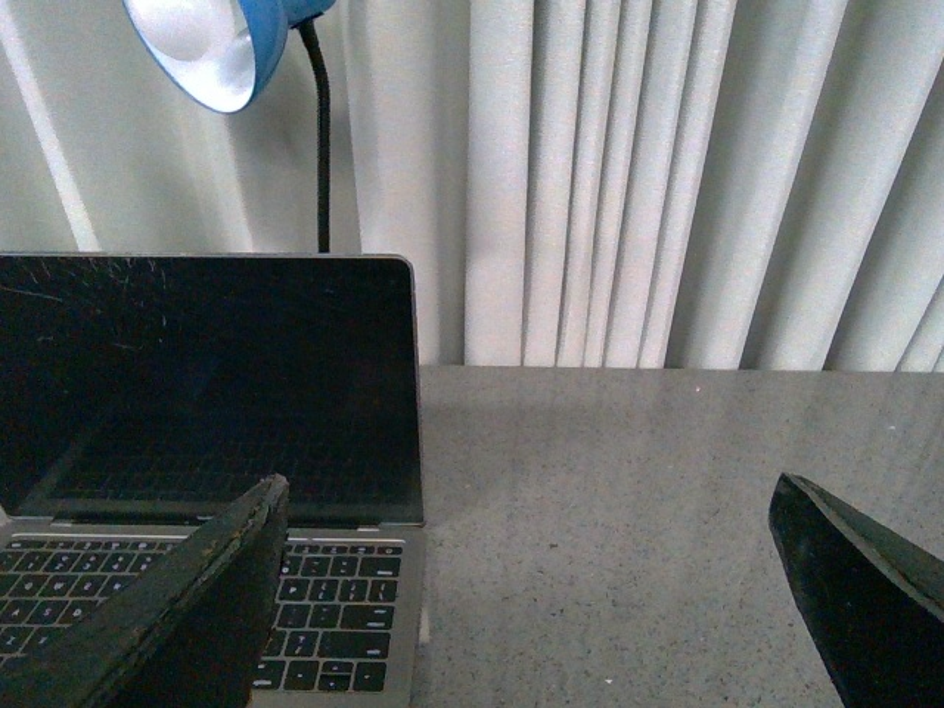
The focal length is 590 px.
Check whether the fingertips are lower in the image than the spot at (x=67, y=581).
no
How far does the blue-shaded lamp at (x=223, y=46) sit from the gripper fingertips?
364 millimetres
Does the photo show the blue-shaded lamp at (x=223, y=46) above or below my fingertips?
above
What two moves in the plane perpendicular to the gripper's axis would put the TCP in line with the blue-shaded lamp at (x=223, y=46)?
left 159 millimetres; up 58 millimetres
